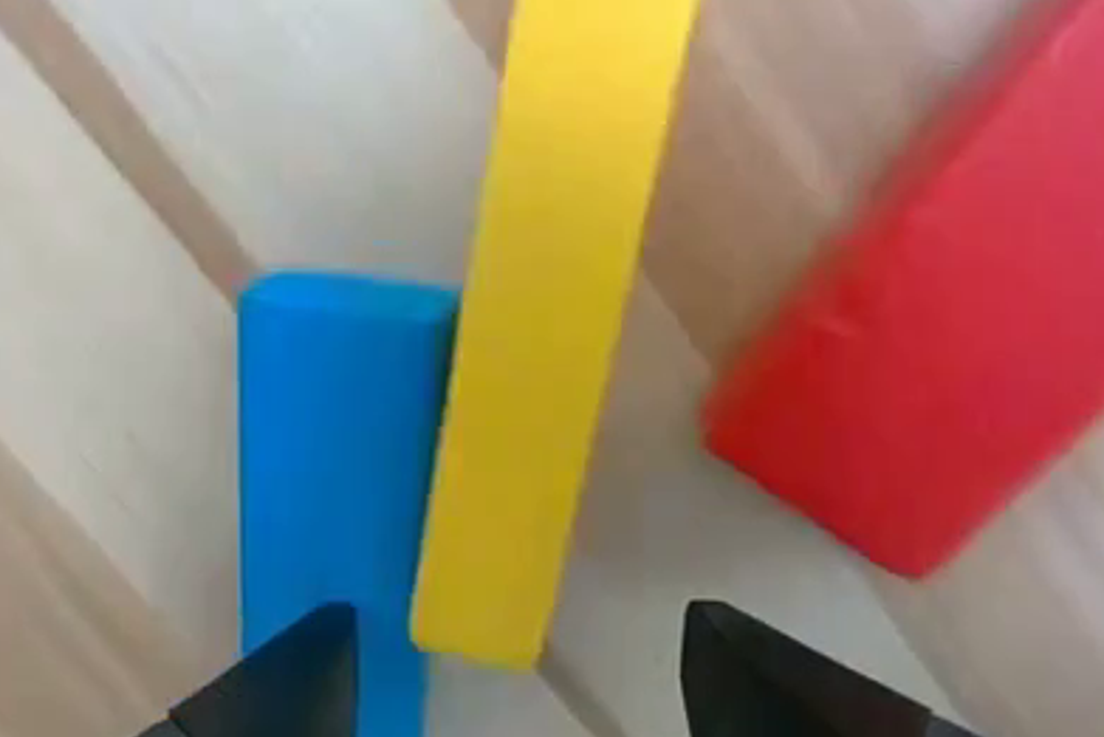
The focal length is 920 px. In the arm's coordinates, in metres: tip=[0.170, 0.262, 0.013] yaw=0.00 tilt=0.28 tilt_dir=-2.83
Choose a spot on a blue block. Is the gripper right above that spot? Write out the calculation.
Blue block: at (334, 512)
Where the gripper would land: (539, 585)
Error right in the picture ≈ -0.023 m
Error up in the picture ≈ 0.014 m
Picture right, in the arm's axes = (cos(yaw), sin(yaw)) = (cos(0.00), sin(0.00)) = (1.000, 0.000)
Picture up, in the arm's axes = (-sin(yaw), cos(yaw)) = (0.000, 1.000)
Move = error right × picture right + error up × picture up = -0.023 × (1.000, 0.000) + 0.014 × (0.000, 1.000) = (-0.023, 0.014) m
Goal = tip + move = (0.170, 0.262) + (-0.023, 0.014) = (0.147, 0.276) m
Length of the move = √((-0.023)² + 0.014²) = 0.027 m
Lined up (within 0.02 m)? 0.027 ≥ 0.02, so no
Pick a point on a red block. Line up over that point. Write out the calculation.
Red block: at (998, 312)
Where the gripper would land: (539, 585)
Error right in the picture ≈ 0.043 m
Error up in the picture ≈ 0.041 m
Picture right, in the arm's axes = (cos(yaw), sin(yaw)) = (cos(0.00), sin(0.00)) = (1.000, 0.000)
Picture up, in the arm's axes = (-sin(yaw), cos(yaw)) = (0.000, 1.000)
Move = error right × picture right + error up × picture up = 0.043 × (1.000, 0.000) + 0.041 × (0.000, 1.000) = (0.043, 0.041) m
Goal = tip + move = (0.170, 0.262) + (0.043, 0.041) = (0.213, 0.303) m
Length of the move = √(0.043² + 0.041²) = 0.059 m
Lined up before the move (within 0.02 m)? 0.059 ≥ 0.02, so no
